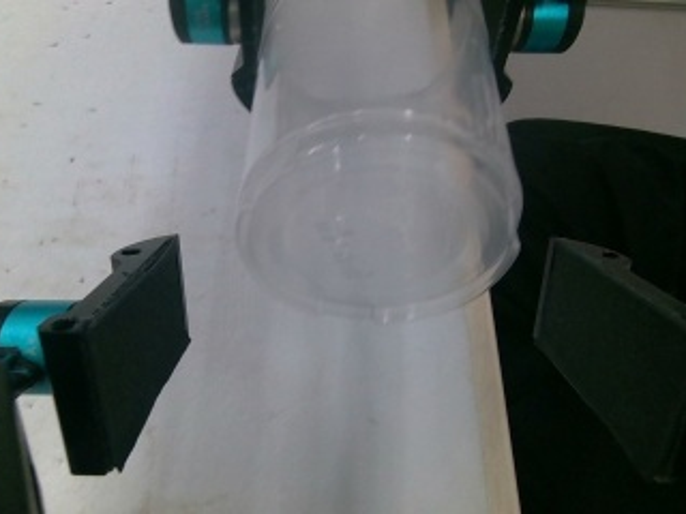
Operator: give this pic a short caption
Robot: clear plastic cup between black grippers
Operator: How far from the camera would you say the point at (614,183) is? Give it in mm. Use a full sentence.
Robot: The camera depth at the point at (614,183) is 357 millimeters.
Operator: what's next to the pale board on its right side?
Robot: there's some black fabric-like material to the right of the pale board.
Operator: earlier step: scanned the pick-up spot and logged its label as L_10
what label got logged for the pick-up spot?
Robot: L_10
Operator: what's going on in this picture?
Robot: a see-through plastic cup is held over a pale surface by black parts with teal fittings, with two black gripper jaws open in the foreground.
Operator: Estimate the distance that separates the point at (614,183) and the surface at (590,144). Give it in mm. Use a full sentence.
Robot: The distance separating the point at (614,183) and the surface at (590,144) is roughly 38 millimeters.
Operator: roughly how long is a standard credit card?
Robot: about 8.6 cm
